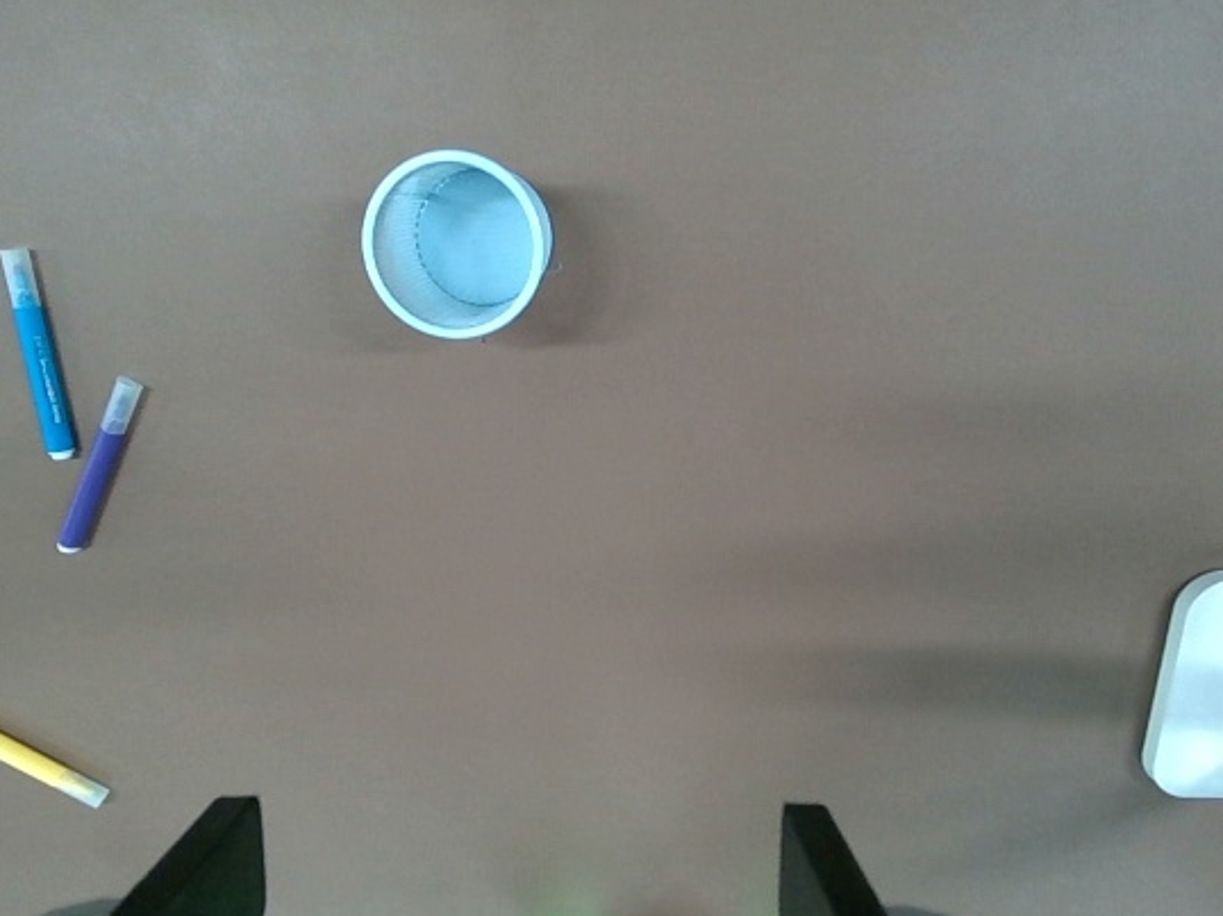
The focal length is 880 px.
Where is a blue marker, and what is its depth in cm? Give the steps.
Position in the image: (46, 382)
Edge pixels: (13, 250), (65, 457)
Span in the image = sqrt((65 - 13)^2 + (457 - 250)^2) = 213 px
Physical span: about 13.1 cm
Depth = focal length * physical span / span in the image = 880 * 13.1 / 213 = 54.1 cm
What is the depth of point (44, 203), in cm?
52.9
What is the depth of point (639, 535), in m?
0.584
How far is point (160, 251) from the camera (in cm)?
53.6
